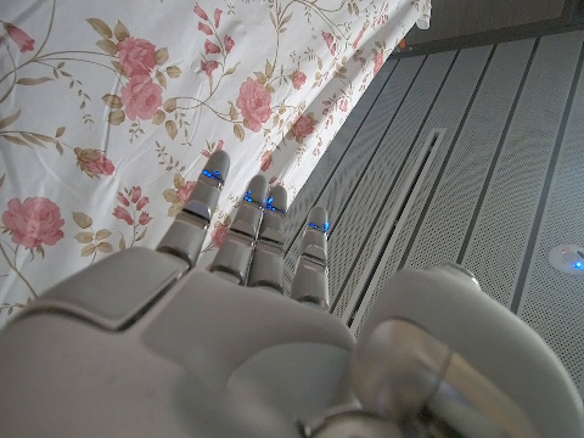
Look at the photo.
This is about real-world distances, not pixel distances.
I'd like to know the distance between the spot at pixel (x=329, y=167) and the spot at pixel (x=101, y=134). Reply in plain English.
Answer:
I'd say 1.533 m.
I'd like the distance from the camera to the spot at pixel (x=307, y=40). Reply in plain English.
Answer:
Estimated at 0.585 m.
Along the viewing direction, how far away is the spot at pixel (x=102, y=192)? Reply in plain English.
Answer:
It's roughly 0.377 m from the lens.
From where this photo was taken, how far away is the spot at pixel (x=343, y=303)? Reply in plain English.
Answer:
Around 1.220 m.
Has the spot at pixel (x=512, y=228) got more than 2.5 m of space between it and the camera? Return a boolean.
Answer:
False
